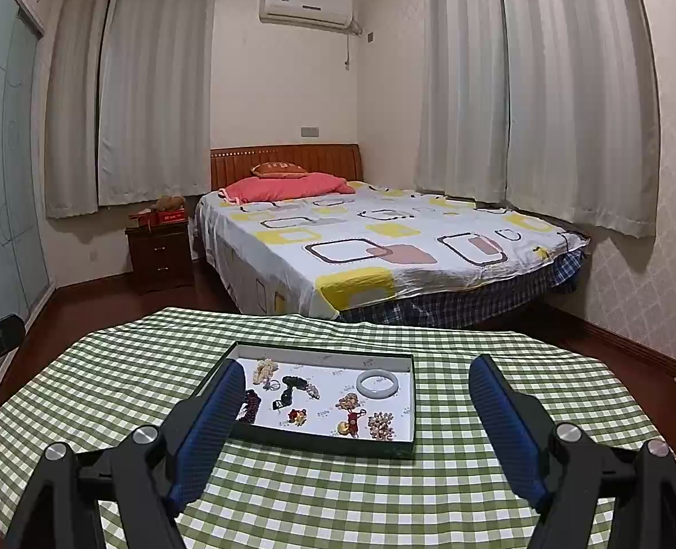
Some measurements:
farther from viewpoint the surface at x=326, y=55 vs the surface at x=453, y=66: The surface at x=326, y=55
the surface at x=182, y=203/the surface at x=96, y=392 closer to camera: The surface at x=96, y=392
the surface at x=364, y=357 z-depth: 0.60 meters
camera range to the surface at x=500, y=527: 0.28 meters
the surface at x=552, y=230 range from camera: 1.45 meters
